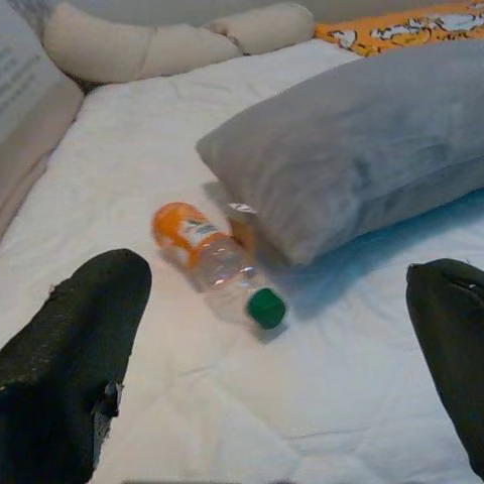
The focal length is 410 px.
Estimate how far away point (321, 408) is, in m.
0.31
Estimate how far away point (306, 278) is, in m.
0.39
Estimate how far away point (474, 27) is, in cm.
97.5
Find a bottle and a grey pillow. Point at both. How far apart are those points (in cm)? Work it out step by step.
Bottle: pixel (238, 292), depth ≈ 38.8 cm
Grey pillow: pixel (384, 138), depth ≈ 33.6 cm
Gap in the image plane ≈ 17.9 cm
Depth gap = 38.8 - 33.6 = 5.2 cm
Straight-line distance = √(gap in the image plane² + depth gap²) = √(17.9² + 5.2²) = 18.6 cm
